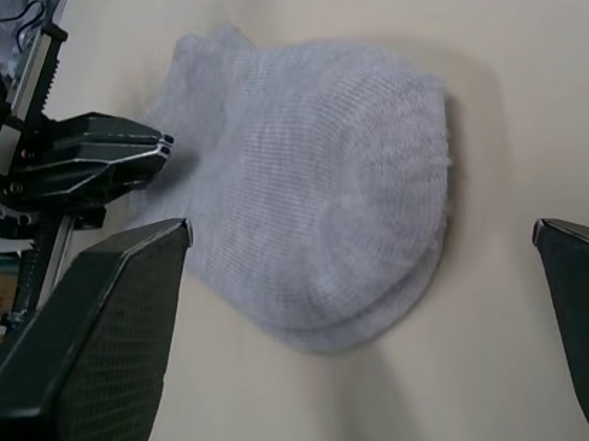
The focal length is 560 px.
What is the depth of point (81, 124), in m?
0.21
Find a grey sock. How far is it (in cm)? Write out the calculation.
Location: (304, 173)
Opposite edges: (270, 333), (314, 42)
Size in pixels = √((314 − 270)² + (333 − 42)²) = 294 px
Physical size ≈ 8.6 cm
Distance from the camera = focal length × physical size / size in pixels = 560 × 8.6 / 294 = 16.4 cm
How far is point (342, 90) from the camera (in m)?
0.14
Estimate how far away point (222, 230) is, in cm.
18.7
